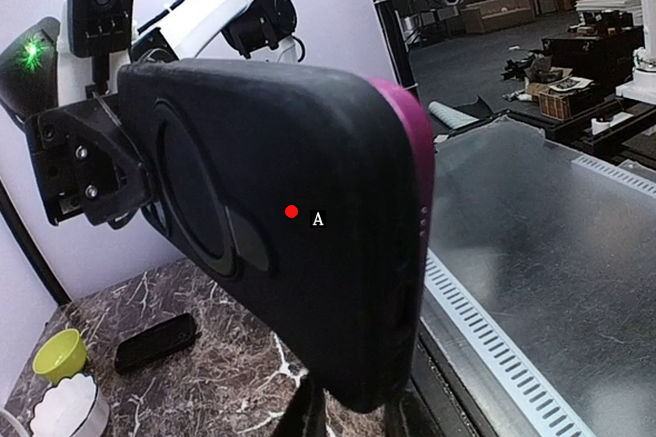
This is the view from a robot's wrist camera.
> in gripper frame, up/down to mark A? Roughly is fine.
6 cm up
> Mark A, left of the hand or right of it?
left
